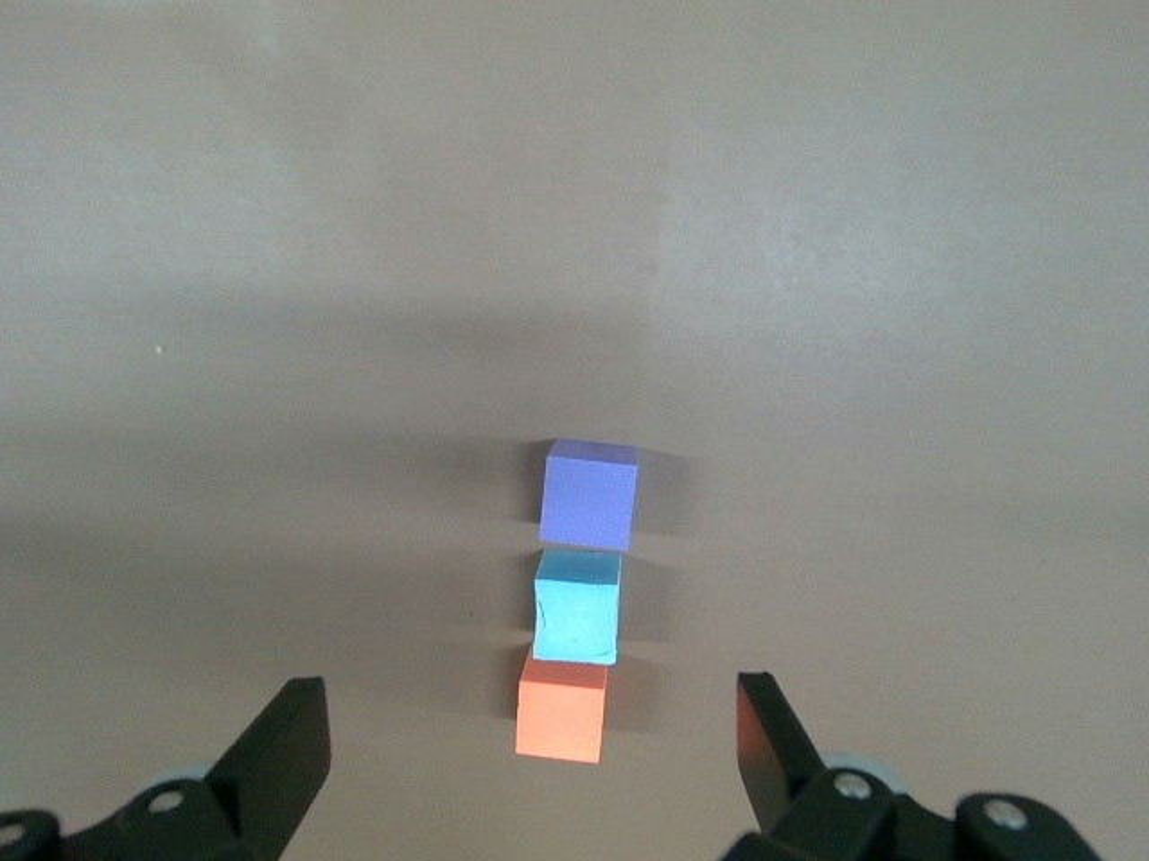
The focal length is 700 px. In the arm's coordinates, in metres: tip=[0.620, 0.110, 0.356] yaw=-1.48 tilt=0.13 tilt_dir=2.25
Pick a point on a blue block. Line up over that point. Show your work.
Blue block: at (593, 476)
Spot straight below the gripper: (613, 424)
Gap right in the image ≈ -0.010 m
Gap up in the image ≈ -0.025 m
Image right, in the arm's axes = (cos(yaw), sin(yaw)) = (cos(-1.48), sin(-1.48)) = (0.091, -0.996)
Image up, in the arm's axes = (-sin(yaw), cos(yaw)) = (0.996, 0.091)
Move = gap right × image right + gap up × image up = -0.010 × (0.091, -0.996) + (-0.025) × (0.996, 0.091) = (-0.026, 0.008) m
Target = tip + move = (0.620, 0.110) + (-0.026, 0.008) = (0.594, 0.118) m
Distance to move = √((-0.026)² + 0.008²) = 0.027 m
Lined up already (within 0.02 m)? 0.027 ≥ 0.02, so no
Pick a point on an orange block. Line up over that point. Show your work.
Orange block: at (561, 695)
Spot straight below the gripper: (613, 424)
Gap right in the image ≈ -0.034 m
Gap up in the image ≈ -0.188 m
Image right, in the arm's axes = (cos(yaw), sin(yaw)) = (cos(-1.48), sin(-1.48)) = (0.091, -0.996)
Image up, in the arm's axes = (-sin(yaw), cos(yaw)) = (0.996, 0.091)
Move = gap right × image right + gap up × image up = -0.034 × (0.091, -0.996) + (-0.188) × (0.996, 0.091) = (-0.190, 0.017) m
Target = tip + move = (0.620, 0.110) + (-0.190, 0.017) = (0.430, 0.127) m
Distance to move = √((-0.190)² + 0.017²) = 0.191 m
Lined up already (within 0.02 m)? 0.191 ≥ 0.02, so no
